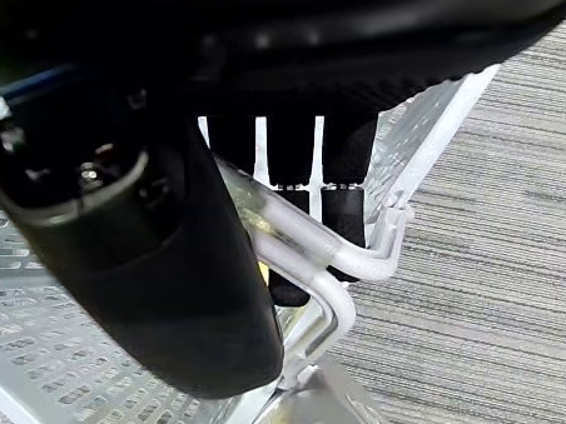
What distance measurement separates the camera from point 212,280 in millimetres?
71

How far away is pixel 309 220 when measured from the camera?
0.105 meters

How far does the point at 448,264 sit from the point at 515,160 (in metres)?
0.192

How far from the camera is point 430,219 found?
587mm

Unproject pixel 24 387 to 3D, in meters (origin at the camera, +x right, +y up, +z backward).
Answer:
(-0.180, -0.122, -0.248)

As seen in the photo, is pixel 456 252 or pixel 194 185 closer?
pixel 194 185

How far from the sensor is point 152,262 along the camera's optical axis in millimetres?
63

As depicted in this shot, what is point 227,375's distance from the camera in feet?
0.290

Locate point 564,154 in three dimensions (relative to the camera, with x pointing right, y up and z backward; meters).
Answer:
(0.425, 0.086, -0.604)

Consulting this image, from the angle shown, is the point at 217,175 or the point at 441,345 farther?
the point at 441,345

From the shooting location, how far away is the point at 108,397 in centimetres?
27.9

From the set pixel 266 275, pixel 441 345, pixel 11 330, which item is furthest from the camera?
pixel 441 345

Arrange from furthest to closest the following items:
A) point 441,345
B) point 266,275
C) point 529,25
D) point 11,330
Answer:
point 441,345, point 11,330, point 266,275, point 529,25

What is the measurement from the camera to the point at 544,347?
54.4 cm

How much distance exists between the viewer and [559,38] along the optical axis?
0.645 meters

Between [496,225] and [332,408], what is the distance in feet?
1.593

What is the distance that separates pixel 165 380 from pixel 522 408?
61.5 cm

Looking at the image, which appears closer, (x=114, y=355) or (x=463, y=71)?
(x=463, y=71)

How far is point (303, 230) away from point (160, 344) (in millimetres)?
47

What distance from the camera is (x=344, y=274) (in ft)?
0.390

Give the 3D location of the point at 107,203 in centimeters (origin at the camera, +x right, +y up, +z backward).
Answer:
(-2.6, 0.1, -5.6)

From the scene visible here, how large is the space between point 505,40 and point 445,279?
56.0 centimetres

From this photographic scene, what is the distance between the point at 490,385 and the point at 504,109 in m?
0.417
